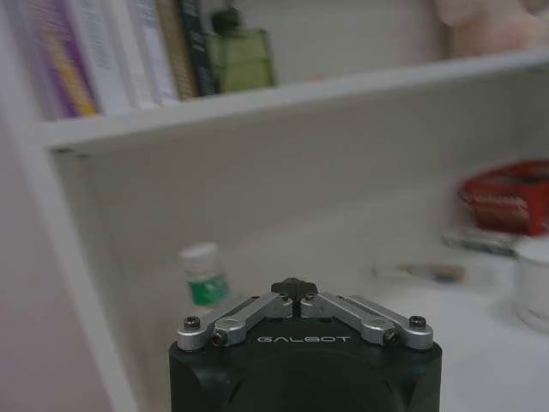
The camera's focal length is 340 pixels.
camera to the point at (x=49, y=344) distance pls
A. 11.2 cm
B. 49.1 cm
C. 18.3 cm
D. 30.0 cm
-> B.
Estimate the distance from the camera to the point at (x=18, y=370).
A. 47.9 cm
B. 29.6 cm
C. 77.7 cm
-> A.
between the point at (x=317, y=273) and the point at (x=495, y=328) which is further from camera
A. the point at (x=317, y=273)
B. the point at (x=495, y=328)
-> A.
